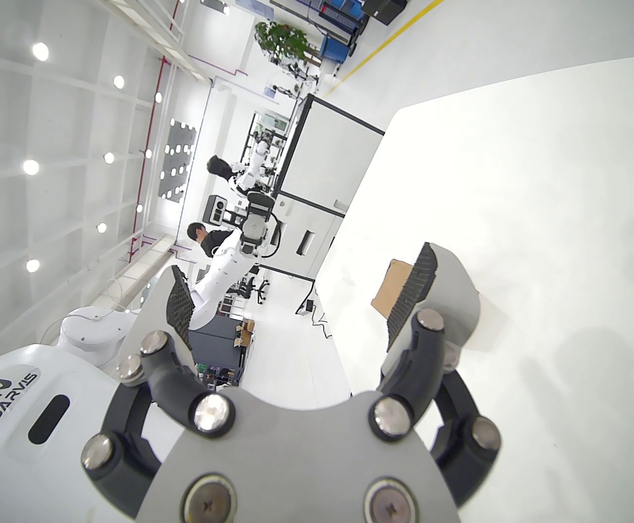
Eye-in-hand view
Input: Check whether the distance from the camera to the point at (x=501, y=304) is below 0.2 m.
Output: No.
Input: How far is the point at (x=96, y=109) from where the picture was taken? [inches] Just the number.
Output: 137.7
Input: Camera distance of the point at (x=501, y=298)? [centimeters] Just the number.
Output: 26.4
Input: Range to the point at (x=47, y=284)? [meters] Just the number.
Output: 3.614
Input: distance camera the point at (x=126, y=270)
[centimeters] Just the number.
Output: 523.9
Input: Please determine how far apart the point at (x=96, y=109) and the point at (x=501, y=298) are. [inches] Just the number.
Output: 206.1
